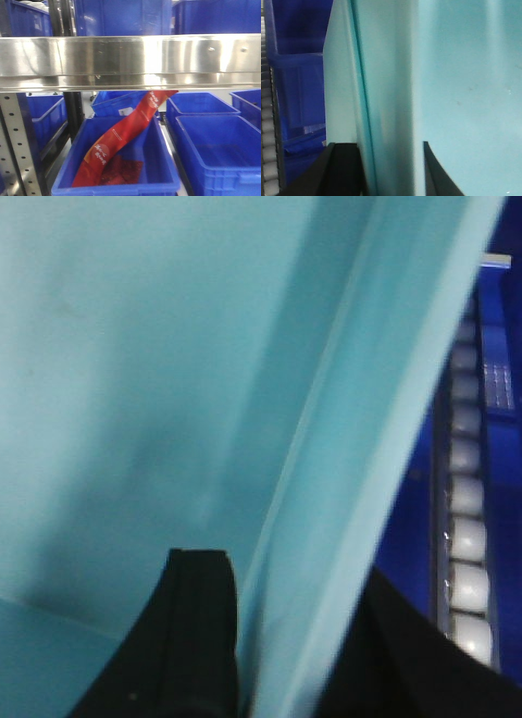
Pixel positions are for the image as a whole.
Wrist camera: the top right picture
estimated depth of the bin located at column 464, row 74 (cm): 22.2
the bin located at column 464, row 74 → the spot at column 453, row 195 length (cm): 16.0
camera range to the spot at column 453, row 195 (cm): 7.6
